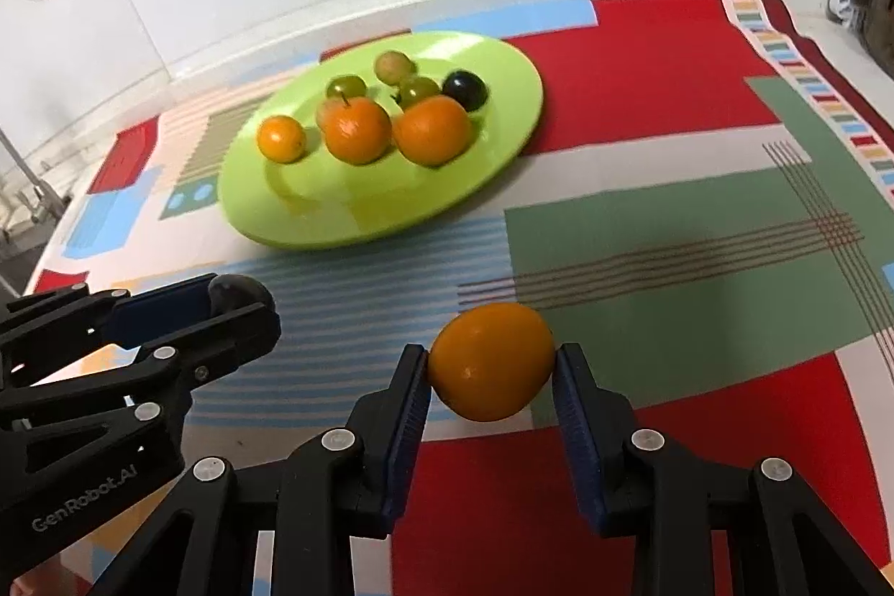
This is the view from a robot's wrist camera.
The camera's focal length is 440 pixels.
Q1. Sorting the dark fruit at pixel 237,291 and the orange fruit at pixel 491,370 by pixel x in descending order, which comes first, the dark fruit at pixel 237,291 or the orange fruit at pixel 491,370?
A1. the orange fruit

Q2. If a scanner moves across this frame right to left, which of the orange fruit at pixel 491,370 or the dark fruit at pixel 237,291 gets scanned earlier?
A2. the orange fruit

